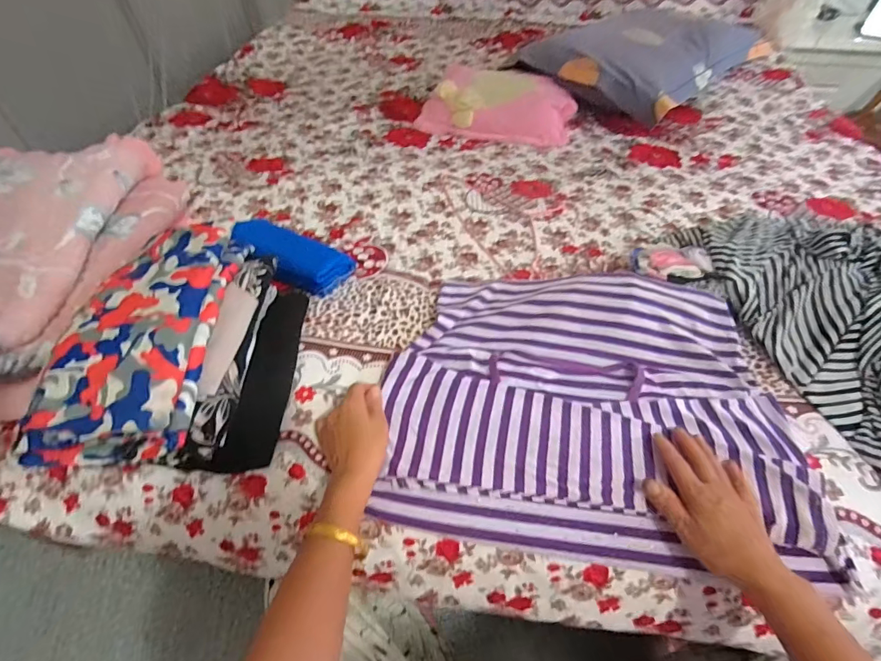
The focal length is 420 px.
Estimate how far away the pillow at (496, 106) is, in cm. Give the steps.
Edge pixels: (428, 97), (575, 114)
Physical size: about 35.1 cm
Size in pixels = sqrt((575 - 428)^2 + (114 - 97)^2) = 148 px
Distance = focal length * physical size / size in pixels = 420 * 35.1 / 148 = 99.6 cm
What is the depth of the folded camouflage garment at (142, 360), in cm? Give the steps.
Edge pixels: (172, 229), (90, 464)
Physical size: about 27.2 cm
Size in pixels = sqrt((172 - 90)^2 + (464 - 229)^2) = 249 px
Distance = focal length * physical size / size in pixels = 420 * 27.2 / 249 = 45.9 cm
